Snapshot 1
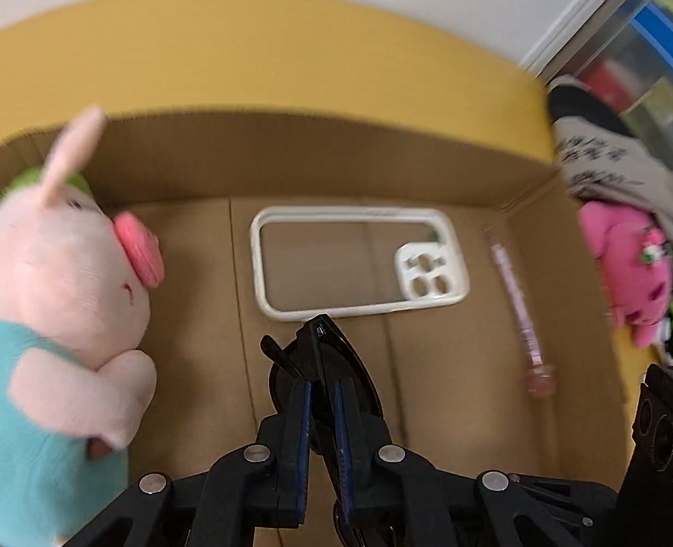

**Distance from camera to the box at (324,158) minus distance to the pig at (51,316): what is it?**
116 millimeters.

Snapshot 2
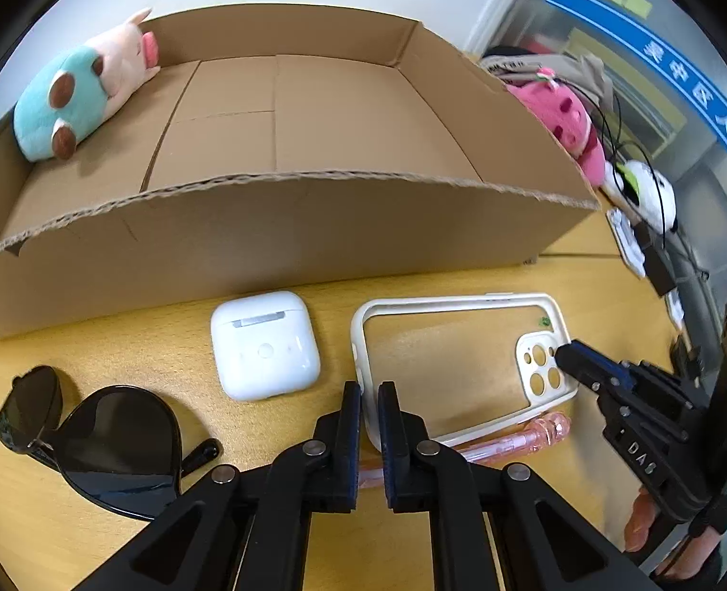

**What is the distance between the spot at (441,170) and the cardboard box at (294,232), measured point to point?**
About 169 millimeters apart.

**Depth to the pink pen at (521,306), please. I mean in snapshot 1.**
Looks like 259 millimeters.

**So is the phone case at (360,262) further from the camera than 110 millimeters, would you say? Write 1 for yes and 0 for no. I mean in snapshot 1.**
1

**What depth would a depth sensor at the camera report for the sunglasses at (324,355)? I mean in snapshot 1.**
Approximately 126 millimeters.

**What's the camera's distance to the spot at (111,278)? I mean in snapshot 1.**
Roughly 103 millimeters from the viewpoint.

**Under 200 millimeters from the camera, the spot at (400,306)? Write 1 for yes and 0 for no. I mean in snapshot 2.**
1

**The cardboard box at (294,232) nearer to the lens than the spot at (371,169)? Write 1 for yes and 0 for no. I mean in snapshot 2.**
1

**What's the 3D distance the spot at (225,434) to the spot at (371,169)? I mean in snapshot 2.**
About 182 millimeters apart.

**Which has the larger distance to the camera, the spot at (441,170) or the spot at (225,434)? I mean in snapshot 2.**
It's the spot at (441,170).

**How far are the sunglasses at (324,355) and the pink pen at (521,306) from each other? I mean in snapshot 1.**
212 millimeters

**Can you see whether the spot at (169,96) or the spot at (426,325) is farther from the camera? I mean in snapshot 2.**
Looks like the spot at (169,96).

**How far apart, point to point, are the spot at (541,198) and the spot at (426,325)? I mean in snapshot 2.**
The distance is about 86 millimeters.

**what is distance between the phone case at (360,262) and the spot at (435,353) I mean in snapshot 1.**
About 82 millimeters.

